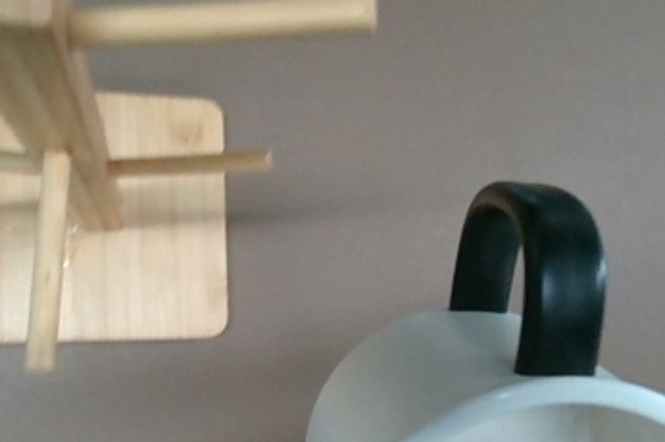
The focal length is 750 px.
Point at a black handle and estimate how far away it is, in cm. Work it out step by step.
Position in the image: (541, 220)
Endpoints: (519, 373), (540, 184)
Apparent size = sqrt((540 - 519)^2 + (373 - 184)^2) = 190 px
Actual size ≈ 3.7 cm
Depth = focal length * actual size / apparent size = 750 * 3.7 / 190 = 14.6 cm
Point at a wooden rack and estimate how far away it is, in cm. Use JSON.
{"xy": [93, 191], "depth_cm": 35.3}
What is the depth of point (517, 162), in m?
0.588
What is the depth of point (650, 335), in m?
0.622
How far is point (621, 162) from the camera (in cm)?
61.8
